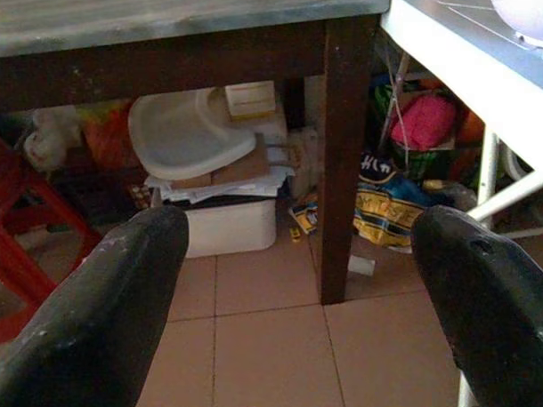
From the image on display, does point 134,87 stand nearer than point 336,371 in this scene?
Yes

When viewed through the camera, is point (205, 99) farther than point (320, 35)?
Yes

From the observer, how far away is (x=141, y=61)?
1.441 ft

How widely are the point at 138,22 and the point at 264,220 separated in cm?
59.7

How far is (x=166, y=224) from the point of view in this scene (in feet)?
0.282

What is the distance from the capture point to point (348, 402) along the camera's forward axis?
0.747 m

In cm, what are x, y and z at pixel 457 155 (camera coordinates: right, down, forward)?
(45.8, -11.9, 89.1)

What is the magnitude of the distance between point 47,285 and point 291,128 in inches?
29.56

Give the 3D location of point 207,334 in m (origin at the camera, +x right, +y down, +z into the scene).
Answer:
(-0.152, 0.313, 0.869)

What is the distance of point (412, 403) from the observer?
0.735 m

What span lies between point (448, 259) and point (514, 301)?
0.021 m

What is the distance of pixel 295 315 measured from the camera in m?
0.881

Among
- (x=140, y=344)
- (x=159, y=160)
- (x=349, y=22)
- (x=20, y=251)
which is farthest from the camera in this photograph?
(x=159, y=160)

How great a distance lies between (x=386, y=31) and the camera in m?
0.419

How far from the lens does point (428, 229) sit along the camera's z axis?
3.67 inches

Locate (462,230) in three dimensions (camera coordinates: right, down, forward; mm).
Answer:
(43, 6, 82)

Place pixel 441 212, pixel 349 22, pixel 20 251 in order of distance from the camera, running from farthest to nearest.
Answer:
pixel 20 251, pixel 349 22, pixel 441 212

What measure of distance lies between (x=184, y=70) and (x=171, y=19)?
0.066 m

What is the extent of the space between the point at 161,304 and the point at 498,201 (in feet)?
1.777

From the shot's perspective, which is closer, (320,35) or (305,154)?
(320,35)

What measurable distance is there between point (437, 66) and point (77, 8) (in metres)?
0.424

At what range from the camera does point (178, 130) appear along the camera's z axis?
3.179 feet

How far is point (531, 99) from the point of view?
0.223 metres
